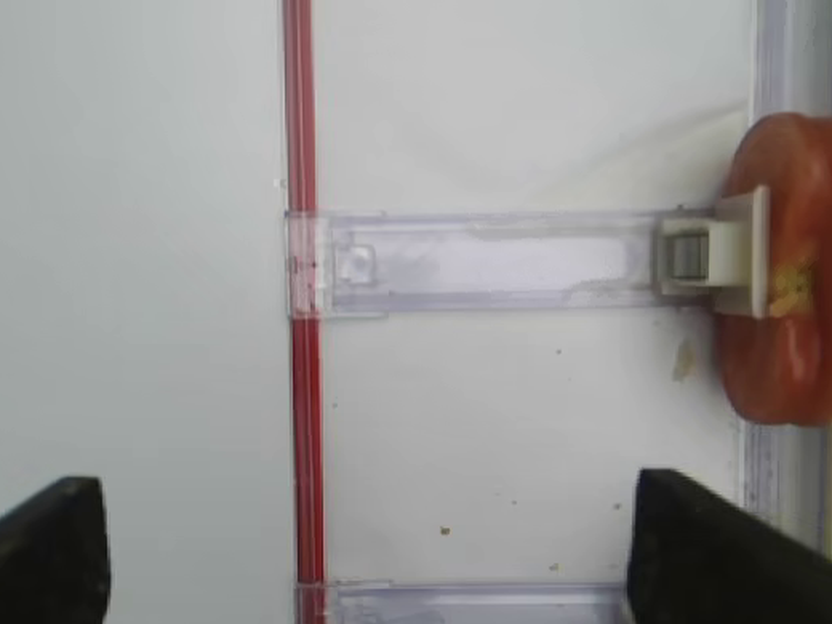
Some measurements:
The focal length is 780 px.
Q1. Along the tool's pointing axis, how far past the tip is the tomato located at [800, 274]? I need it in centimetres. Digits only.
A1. 11.5

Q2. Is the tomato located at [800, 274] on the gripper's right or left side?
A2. right

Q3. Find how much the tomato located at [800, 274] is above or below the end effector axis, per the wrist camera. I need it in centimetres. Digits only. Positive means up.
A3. 0.6

